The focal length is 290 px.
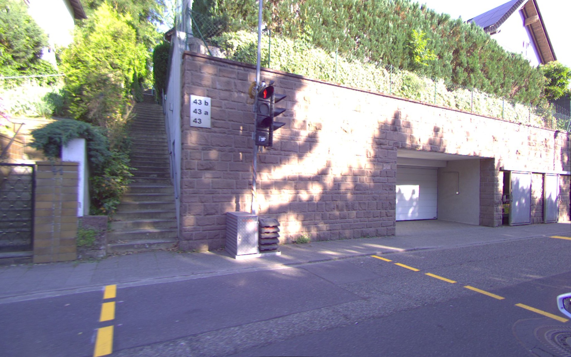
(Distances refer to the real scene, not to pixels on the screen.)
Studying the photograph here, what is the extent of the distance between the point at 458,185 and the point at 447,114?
3.72 m

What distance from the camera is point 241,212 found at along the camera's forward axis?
19.9 feet

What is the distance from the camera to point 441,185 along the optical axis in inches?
500

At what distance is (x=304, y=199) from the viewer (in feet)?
23.4

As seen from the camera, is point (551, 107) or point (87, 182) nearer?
point (87, 182)

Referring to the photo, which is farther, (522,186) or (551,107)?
(551,107)

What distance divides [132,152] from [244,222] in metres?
6.36

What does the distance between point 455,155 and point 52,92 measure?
1510 centimetres

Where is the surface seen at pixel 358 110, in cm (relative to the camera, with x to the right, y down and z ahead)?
(193, -184, 794)

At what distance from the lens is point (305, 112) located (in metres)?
7.16

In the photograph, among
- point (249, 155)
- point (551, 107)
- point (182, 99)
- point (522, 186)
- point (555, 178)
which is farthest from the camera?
point (551, 107)

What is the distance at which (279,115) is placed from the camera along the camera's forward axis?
22.3 ft

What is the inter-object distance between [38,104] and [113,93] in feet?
17.2

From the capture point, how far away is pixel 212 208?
607cm

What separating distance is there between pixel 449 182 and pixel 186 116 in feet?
36.4

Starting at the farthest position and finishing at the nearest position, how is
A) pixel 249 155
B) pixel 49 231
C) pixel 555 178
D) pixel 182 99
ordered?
pixel 555 178 > pixel 249 155 > pixel 182 99 > pixel 49 231

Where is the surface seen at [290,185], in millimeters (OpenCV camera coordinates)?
(61, 112, 6873)

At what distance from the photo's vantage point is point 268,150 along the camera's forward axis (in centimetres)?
666

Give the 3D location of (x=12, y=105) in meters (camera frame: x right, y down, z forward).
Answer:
(-8.27, -2.17, 8.79)

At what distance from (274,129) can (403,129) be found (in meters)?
4.19

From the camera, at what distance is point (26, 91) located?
31.6 ft

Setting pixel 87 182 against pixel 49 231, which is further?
pixel 87 182

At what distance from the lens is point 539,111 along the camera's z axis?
15.5 metres
